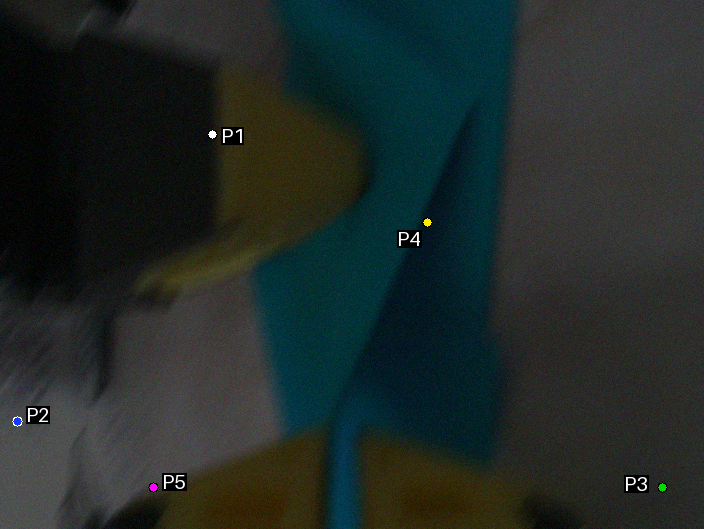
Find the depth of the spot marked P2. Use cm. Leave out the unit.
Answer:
58.5
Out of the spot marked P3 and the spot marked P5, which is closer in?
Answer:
spot marked P3
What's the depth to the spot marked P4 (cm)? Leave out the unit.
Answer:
9.9
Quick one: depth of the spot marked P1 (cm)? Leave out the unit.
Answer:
10.0
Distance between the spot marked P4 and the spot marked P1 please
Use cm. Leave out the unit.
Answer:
4.9
